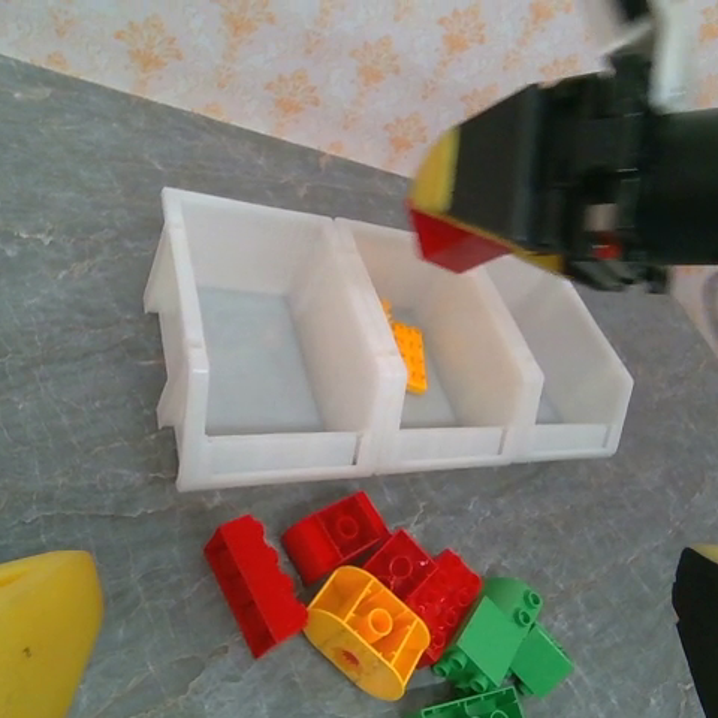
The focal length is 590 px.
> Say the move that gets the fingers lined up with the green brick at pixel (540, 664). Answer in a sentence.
The end effector points straight at the green brick at pixel (540, 664) after shifting 94 millimeters right and 239 millimeters down.
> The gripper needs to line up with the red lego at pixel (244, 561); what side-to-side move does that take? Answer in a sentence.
The horizontal offset in the image from the tool tip to the red lego at pixel (244, 561) is 69 millimeters left.
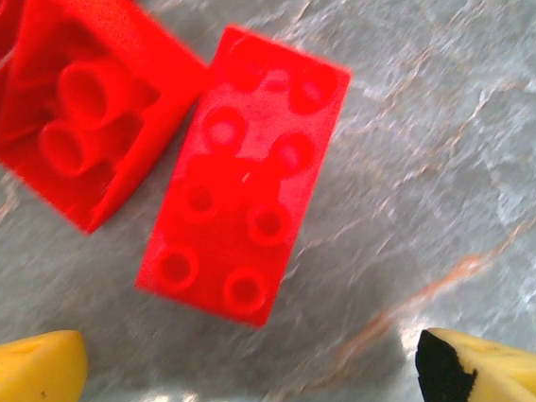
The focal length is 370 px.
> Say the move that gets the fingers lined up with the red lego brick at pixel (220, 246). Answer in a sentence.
The end effector points straight at the red lego brick at pixel (220, 246) after shifting 6 millimeters left and 29 millimeters up.
